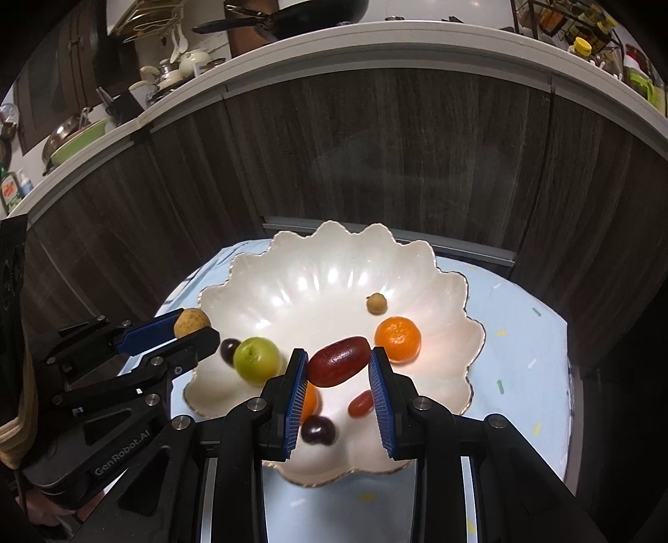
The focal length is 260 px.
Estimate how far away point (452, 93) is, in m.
0.27
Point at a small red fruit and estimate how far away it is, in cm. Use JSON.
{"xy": [361, 404], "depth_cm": 21.1}
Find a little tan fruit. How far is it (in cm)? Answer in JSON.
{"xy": [377, 303], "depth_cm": 28.4}
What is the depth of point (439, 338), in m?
0.23
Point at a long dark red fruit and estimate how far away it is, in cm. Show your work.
Location: (339, 361)
Endpoints: (330, 344), (347, 379)
Apparent span = √((347 - 330)² + (379 - 344)²) = 39 px
Real span ≈ 1.8 cm
Depth = focal length · real span / apparent span = 260 · 1.8 / 39 = 12.0 cm
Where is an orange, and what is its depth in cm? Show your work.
Location: (398, 338)
Endpoints: (382, 321), (416, 357)
Apparent span = √((416 - 382)² + (357 - 321)²) = 50 px
Real span ≈ 4.8 cm
Depth = focal length · real span / apparent span = 260 · 4.8 / 50 = 25.0 cm
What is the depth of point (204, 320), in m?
0.15
